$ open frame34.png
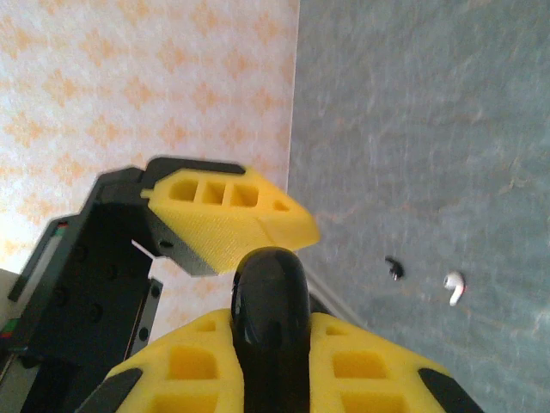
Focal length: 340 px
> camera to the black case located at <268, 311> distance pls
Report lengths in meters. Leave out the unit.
0.076
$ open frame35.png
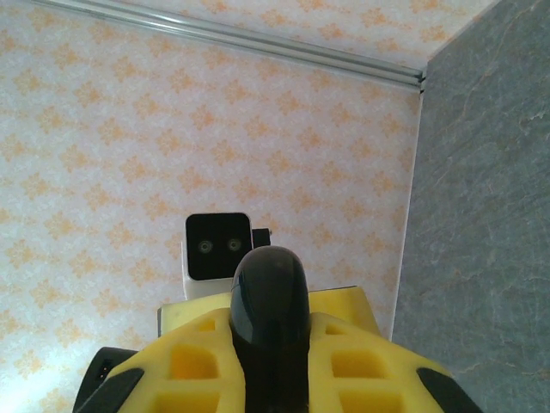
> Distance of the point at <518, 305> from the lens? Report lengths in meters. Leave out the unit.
0.399
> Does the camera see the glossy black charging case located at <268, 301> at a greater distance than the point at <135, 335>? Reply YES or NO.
NO
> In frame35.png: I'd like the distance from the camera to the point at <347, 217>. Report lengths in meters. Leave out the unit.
0.775
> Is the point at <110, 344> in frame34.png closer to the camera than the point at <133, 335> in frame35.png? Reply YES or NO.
YES
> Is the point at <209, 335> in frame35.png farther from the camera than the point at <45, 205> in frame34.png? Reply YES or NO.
NO
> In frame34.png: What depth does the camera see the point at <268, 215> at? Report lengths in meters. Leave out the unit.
0.121
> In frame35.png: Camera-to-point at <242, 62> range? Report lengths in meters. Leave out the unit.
0.765
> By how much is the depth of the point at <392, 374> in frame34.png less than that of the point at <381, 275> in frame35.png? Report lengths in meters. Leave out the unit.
0.714
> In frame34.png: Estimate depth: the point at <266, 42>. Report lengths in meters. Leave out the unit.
0.687
